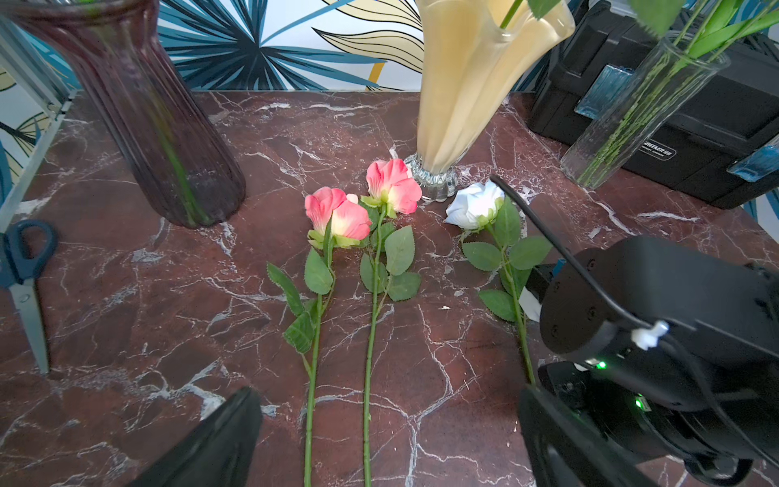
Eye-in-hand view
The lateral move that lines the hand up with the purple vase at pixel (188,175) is 8in left.
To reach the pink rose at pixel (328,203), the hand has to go left.
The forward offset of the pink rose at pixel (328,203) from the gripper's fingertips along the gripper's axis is 9in.
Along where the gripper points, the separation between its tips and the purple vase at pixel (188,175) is 9in.
